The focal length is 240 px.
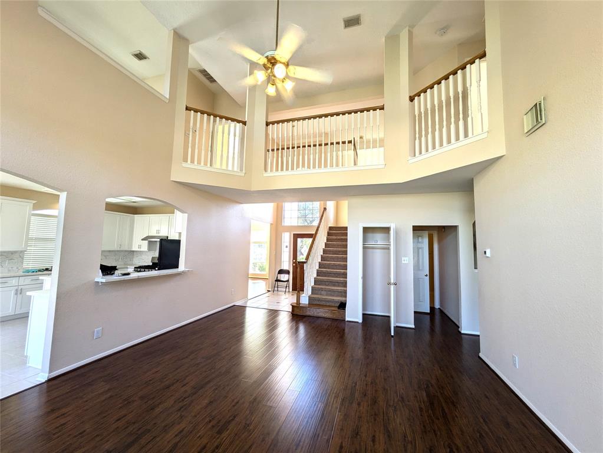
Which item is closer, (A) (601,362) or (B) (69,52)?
(A) (601,362)

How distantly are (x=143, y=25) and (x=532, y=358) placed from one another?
7012 millimetres

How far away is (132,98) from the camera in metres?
3.46

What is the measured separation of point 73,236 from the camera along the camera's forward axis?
2.79 m

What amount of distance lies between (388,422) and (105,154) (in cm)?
436

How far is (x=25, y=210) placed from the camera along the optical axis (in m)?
4.59

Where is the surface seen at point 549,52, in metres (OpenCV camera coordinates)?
(2.09, -1.47, 2.02)

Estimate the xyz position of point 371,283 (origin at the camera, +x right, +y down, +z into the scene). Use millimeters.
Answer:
(1556, 1272, 5359)

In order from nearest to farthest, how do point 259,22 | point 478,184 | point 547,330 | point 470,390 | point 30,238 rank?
point 547,330 < point 470,390 < point 478,184 < point 259,22 < point 30,238

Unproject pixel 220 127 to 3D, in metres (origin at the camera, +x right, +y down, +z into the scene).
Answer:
(-1.61, -1.99, 4.79)

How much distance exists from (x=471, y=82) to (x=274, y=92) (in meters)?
2.57

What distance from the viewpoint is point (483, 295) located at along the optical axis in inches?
129

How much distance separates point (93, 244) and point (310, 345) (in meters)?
3.26

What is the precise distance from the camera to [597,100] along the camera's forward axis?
1588 mm

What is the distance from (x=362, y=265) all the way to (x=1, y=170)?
535 centimetres

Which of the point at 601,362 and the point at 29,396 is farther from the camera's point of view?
the point at 29,396

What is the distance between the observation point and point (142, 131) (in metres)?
3.62

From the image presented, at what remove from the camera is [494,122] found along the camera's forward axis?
9.05 ft

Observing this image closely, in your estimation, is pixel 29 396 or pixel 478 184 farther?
pixel 478 184

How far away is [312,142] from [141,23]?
11.5 feet

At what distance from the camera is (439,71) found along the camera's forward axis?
5023 millimetres

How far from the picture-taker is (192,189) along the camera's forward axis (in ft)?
15.1

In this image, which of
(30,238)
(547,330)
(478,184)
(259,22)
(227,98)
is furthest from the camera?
(227,98)
